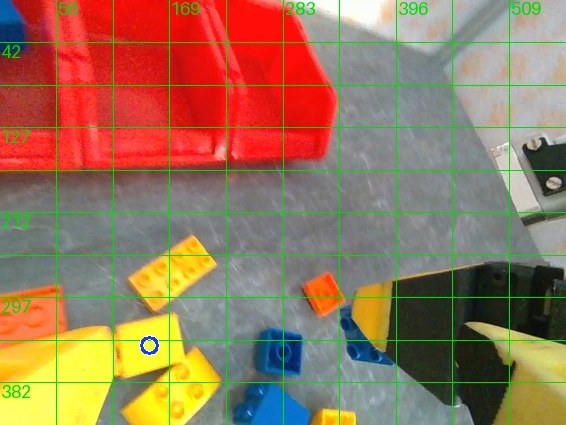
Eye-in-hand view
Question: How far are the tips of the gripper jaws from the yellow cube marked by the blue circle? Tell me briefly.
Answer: Looks like 16.5 cm.

